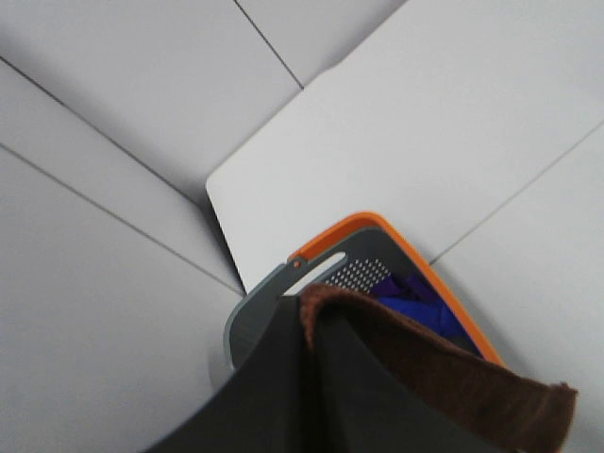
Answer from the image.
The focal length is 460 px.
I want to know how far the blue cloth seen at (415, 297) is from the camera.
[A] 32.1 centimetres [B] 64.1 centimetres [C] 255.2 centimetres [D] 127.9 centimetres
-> [B]
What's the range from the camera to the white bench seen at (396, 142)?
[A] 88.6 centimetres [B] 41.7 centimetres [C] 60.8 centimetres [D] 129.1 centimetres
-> [A]
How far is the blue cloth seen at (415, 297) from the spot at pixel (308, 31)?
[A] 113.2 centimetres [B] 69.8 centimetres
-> [B]
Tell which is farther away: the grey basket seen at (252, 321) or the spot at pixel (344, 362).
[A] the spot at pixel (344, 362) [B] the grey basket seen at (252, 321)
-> [B]
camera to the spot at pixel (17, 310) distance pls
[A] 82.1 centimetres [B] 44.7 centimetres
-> [B]
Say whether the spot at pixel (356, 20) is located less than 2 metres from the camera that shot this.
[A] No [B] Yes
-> [B]
